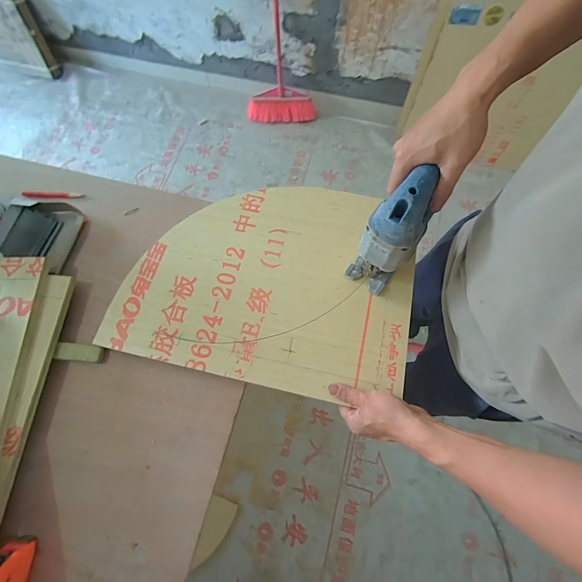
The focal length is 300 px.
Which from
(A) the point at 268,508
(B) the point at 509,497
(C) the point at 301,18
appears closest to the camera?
(B) the point at 509,497

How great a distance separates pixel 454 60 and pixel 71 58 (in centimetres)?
194.5

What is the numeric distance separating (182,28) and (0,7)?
2.800 feet

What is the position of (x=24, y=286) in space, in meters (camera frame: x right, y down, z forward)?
(-0.442, -0.008, 0.494)

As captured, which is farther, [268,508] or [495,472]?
[268,508]

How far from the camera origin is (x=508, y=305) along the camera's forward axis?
0.296 meters

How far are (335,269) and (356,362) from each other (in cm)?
16.1

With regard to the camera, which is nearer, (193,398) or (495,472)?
(495,472)

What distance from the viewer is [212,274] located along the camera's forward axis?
0.524 m

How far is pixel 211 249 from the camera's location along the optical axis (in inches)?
21.20

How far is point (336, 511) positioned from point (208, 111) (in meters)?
1.941

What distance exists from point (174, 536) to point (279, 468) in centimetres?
78.0

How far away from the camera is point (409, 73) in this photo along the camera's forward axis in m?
1.356

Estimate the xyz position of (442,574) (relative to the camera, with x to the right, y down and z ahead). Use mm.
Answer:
(495, 929, 976)

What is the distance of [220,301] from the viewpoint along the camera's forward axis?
1.667 ft

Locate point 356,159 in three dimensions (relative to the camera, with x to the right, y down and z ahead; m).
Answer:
(0.325, -0.659, 1.487)

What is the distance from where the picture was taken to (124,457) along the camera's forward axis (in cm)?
45.9

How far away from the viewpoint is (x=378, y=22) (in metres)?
1.214

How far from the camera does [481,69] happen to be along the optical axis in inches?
11.82

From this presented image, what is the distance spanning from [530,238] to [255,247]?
39.2 cm

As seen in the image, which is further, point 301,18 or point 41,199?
point 301,18

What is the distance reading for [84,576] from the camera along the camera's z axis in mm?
418

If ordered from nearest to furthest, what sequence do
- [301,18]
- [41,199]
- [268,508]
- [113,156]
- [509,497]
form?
[509,497], [41,199], [268,508], [301,18], [113,156]
